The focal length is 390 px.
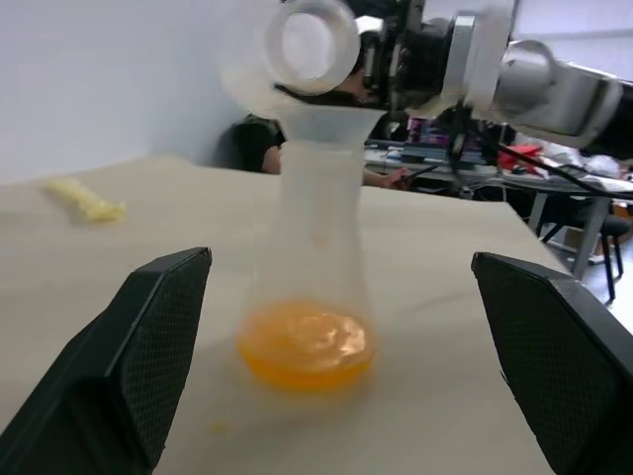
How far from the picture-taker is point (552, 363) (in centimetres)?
6.8

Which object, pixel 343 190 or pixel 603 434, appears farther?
pixel 343 190

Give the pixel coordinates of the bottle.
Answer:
(316,237)

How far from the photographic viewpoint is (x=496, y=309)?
3.48 inches

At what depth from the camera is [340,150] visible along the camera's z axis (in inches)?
7.57

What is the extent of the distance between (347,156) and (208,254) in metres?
0.113

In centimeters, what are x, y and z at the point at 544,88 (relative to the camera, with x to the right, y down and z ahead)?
(16.5, -10.6, 27.4)

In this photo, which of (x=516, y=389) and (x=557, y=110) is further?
(x=557, y=110)

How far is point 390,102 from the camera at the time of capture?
0.252 meters

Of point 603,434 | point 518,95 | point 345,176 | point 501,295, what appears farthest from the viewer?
point 518,95

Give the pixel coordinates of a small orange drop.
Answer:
(215, 427)

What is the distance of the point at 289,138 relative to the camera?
0.658ft

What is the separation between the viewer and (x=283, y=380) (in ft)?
0.726

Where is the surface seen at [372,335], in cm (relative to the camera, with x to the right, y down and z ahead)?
(4.1, 6.9, 27.0)

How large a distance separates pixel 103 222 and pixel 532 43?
0.472 meters

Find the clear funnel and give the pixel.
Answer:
(326, 120)

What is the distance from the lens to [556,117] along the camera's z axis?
0.283 metres

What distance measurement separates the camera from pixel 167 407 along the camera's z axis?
0.236ft

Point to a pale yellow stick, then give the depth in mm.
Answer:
[83,199], 509 mm

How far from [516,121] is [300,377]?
24.4 centimetres

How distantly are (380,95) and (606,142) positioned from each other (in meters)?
0.182
